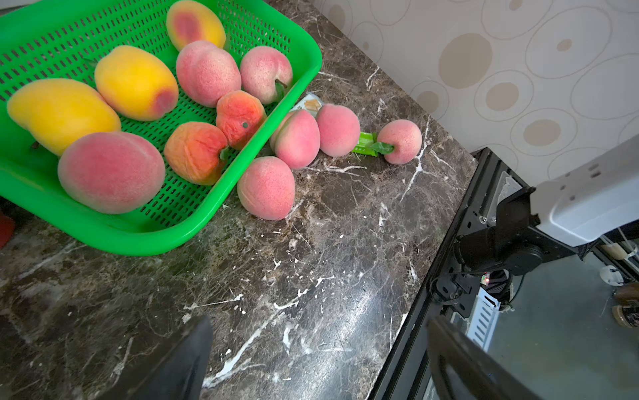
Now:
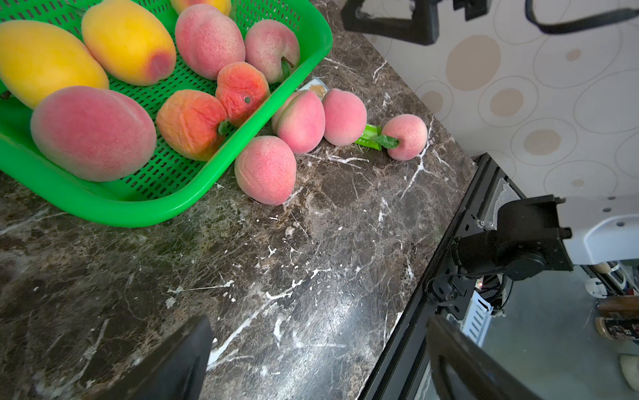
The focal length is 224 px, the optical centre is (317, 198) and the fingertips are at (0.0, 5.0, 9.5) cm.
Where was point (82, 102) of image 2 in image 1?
[100, 147]
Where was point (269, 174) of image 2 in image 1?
[269, 193]
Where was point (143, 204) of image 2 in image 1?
[157, 234]
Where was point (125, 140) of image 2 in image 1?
[138, 176]
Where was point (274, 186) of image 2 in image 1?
[274, 203]
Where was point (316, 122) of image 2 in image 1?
[311, 138]
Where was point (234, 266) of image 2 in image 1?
[243, 280]
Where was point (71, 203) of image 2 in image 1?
[93, 238]
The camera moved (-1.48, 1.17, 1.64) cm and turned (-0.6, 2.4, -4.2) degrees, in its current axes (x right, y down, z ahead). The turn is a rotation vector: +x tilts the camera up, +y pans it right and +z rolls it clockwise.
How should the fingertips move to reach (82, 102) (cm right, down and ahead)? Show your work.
In image 1: (100, 147)
Lens distortion: small, but non-square pixels can throw off triangulation
Estimated depth: about 18.1 cm
Right of the camera: about -19.0 cm
Down from the camera: about -7.3 cm
From the fingertips = (right, down, depth) - fingertips = (-19.0, -7.3, 18.1) - (0.0, 5.0, 9.5) = (-19.0, -12.3, 8.6) cm
Between the fingers? no
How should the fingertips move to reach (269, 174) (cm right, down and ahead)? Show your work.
In image 1: (269, 193)
Lens distortion: small, but non-square pixels can throw off triangulation
Estimated depth: about 24.8 cm
Right of the camera: about -5.3 cm
Down from the camera: about -2.4 cm
From the fingertips = (right, down, depth) - fingertips = (-5.3, -2.4, 24.8) - (0.0, 5.0, 9.5) = (-5.3, -7.4, 15.3) cm
Between the fingers? no
